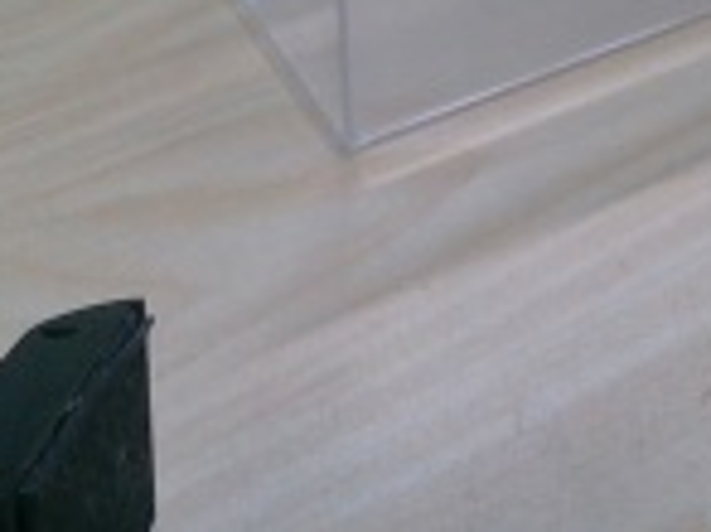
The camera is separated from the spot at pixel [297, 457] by 16 cm.
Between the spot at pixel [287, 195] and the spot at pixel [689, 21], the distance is 9 cm.
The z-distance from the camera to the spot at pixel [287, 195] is 19 cm.
